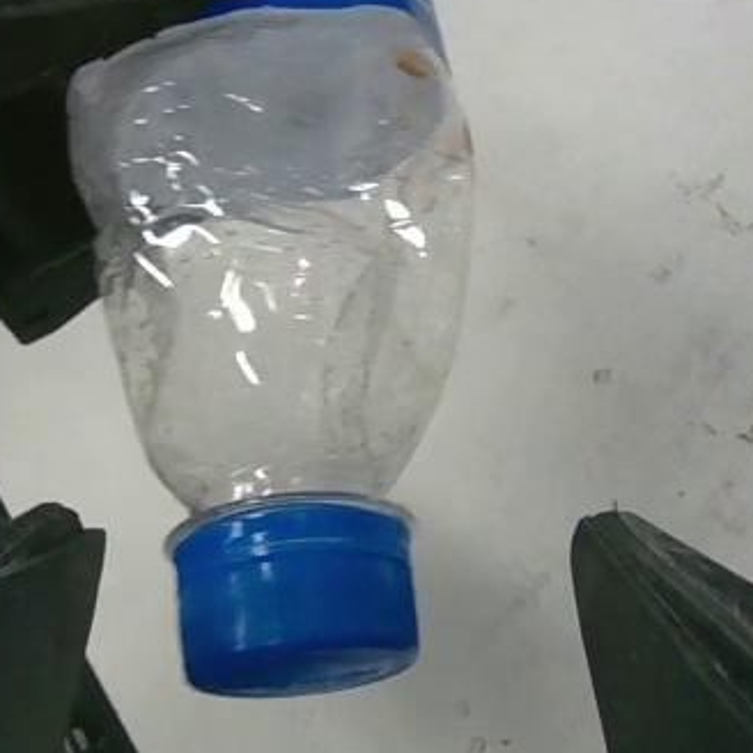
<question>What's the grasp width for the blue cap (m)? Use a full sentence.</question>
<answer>From the image, the width of the blue cap is estimated at 0.029 m.</answer>
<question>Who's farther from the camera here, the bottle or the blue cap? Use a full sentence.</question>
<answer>Depth comparison of the bottle and the blue cap: the farther is the bottle.</answer>
